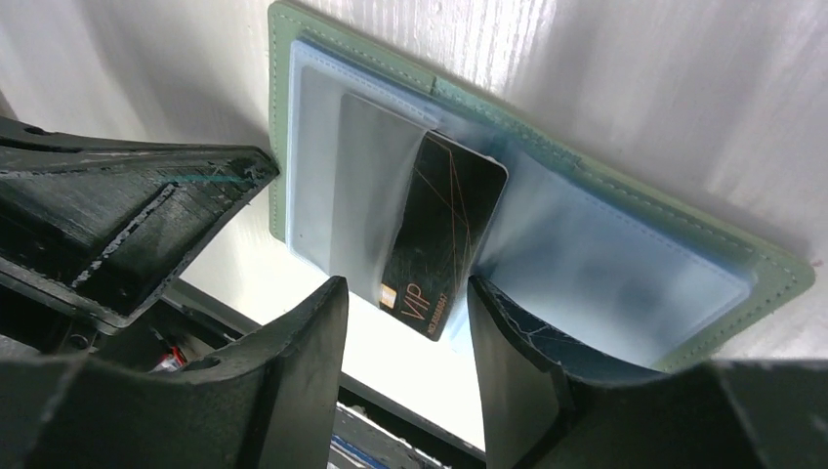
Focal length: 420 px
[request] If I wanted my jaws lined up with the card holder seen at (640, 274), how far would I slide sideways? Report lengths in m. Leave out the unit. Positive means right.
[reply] +0.064
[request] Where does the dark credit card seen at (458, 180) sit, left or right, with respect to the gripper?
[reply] right
